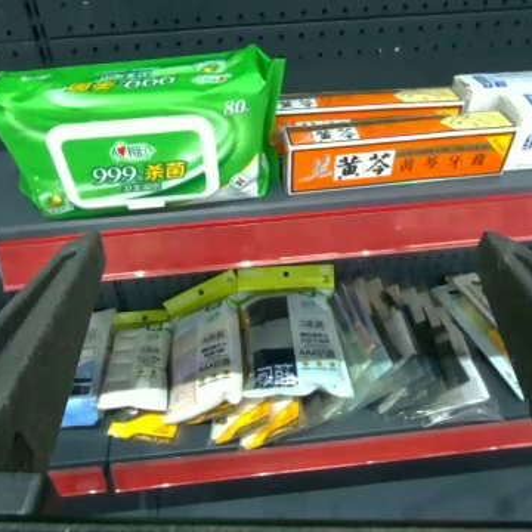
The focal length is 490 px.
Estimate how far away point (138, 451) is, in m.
0.749
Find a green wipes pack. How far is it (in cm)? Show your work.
Pixel: (138, 133)
Opposite edges: (123, 64), (139, 206)
Span in the image = sqrt((139 - 123)^2 + (206 - 64)^2) = 143 px
Physical span ≈ 11.1 cm
Distance = focal length * physical span / span in the image = 490 * 11.1 / 143 = 38.0 cm
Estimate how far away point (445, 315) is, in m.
1.011
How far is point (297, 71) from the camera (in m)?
0.616
